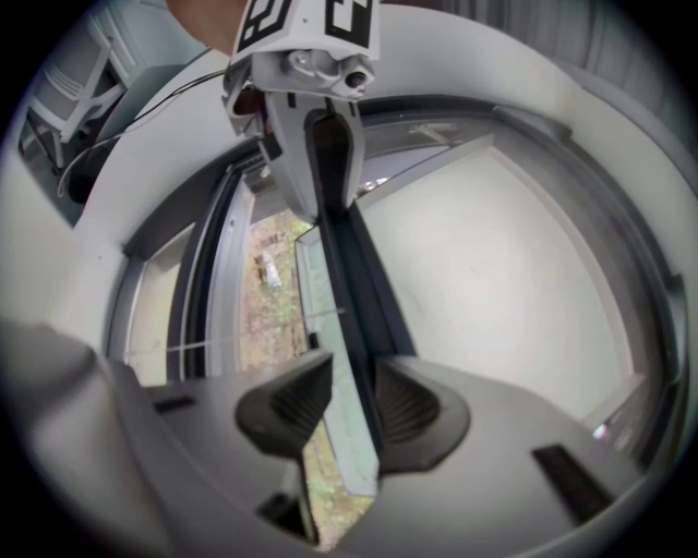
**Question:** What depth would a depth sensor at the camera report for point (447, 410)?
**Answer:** 1.7 inches.

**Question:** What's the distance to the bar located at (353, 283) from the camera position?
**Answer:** 5.3 inches.

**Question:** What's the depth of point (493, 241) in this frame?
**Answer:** 12.1 inches.

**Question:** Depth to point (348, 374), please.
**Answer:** 14.4 inches.

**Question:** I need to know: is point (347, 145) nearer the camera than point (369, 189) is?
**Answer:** Yes.

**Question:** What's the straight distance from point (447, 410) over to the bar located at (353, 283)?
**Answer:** 4.1 inches.

